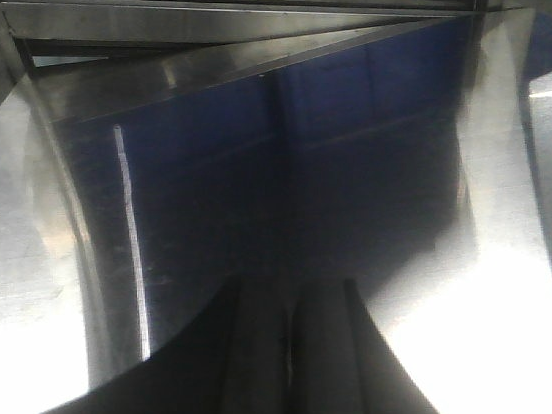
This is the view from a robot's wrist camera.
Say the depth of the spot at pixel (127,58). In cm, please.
around 57.7 cm
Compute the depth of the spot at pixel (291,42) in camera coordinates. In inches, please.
around 23.4 in
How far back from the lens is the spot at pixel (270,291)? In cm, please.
around 9.9 cm
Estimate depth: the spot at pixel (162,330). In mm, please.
around 236 mm
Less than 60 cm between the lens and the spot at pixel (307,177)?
yes
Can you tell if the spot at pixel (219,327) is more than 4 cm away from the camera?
yes
